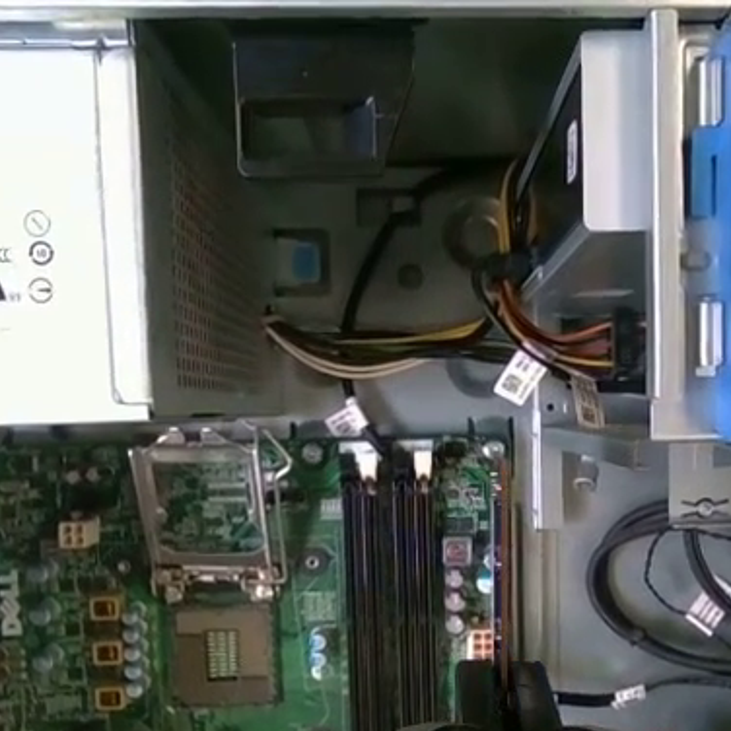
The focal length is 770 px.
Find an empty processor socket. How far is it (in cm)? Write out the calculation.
Location: (224, 642)
Edges: (174, 658), (273, 654)
Size in pixels = √((273 - 174)² + (658 - 654)²) = 99 px
True size ≈ 3.9 cm
Depth = focal length · true size / size in pixels = 770 · 3.9 / 99 = 30.3 cm
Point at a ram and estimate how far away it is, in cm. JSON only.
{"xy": [496, 574], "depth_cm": 30.5}
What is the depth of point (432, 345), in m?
0.301
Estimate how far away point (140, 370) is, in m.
0.160
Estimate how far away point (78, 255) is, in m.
0.157
